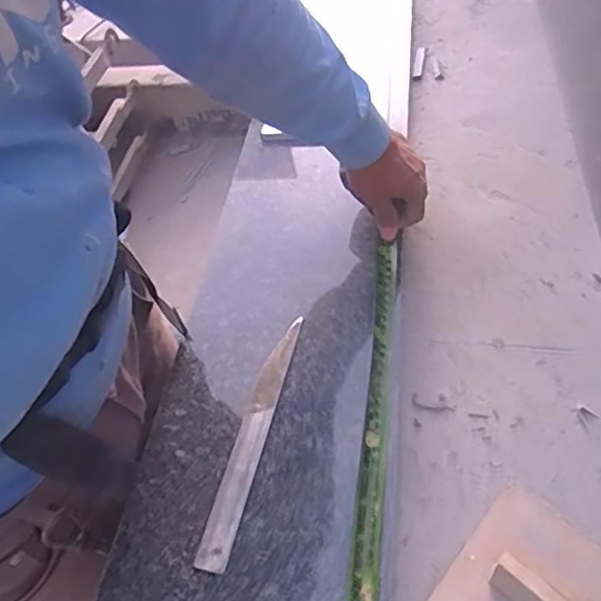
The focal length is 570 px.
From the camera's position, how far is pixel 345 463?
1.586ft

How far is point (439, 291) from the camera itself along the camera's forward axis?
59.3cm

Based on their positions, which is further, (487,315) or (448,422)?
(487,315)

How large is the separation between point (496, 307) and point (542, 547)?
22.8 cm

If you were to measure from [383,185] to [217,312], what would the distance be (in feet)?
0.709

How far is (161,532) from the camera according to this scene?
47.9 centimetres

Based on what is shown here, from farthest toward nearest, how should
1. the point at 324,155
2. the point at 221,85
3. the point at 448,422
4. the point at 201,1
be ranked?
1. the point at 324,155
2. the point at 448,422
3. the point at 221,85
4. the point at 201,1

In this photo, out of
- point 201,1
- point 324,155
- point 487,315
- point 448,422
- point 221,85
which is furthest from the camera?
point 324,155

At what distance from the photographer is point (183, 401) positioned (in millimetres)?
545

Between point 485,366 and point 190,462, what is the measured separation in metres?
0.282

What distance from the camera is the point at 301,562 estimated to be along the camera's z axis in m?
0.448

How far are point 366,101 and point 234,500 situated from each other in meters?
0.356

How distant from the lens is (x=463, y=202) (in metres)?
0.671

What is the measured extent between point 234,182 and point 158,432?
1.090 ft

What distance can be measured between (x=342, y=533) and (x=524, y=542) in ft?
0.449

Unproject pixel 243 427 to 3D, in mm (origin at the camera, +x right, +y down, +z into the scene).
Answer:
(-49, 109, 512)

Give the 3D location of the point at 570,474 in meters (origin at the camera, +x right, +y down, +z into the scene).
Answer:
(0.224, 0.143, 0.475)

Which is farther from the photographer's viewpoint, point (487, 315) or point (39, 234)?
point (487, 315)

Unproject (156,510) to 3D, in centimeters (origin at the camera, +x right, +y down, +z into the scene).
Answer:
(-11.6, 17.0, 49.0)

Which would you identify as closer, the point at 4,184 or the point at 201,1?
the point at 4,184

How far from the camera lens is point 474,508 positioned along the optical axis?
0.471 meters

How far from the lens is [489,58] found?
0.828 meters

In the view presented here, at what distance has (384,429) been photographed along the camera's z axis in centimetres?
49.4
